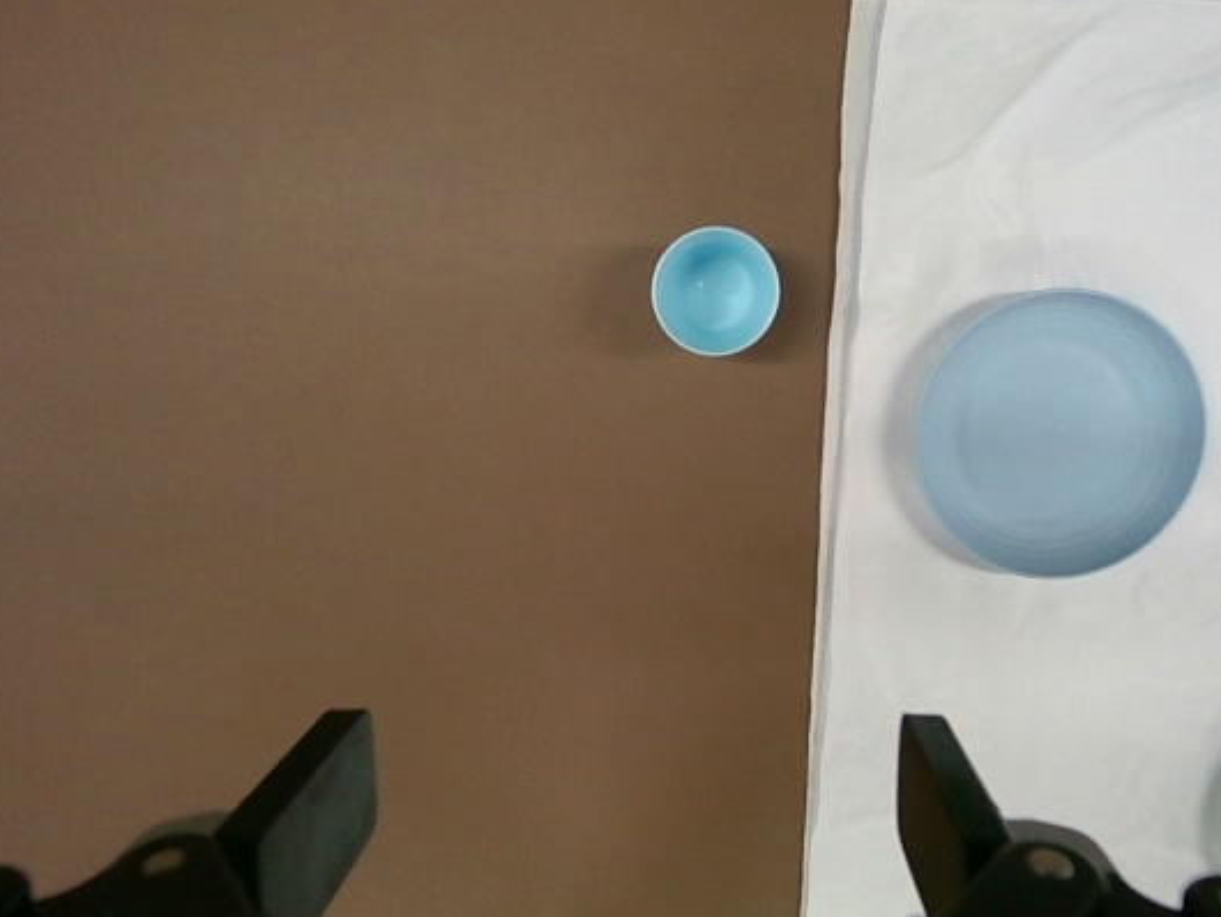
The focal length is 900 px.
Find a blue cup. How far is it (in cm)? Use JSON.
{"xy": [717, 286], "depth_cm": 60.7}
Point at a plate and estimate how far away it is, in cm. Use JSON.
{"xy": [1060, 425], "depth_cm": 61.6}
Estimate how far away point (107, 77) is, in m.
0.600
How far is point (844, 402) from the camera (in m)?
0.623
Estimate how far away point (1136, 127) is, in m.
0.594
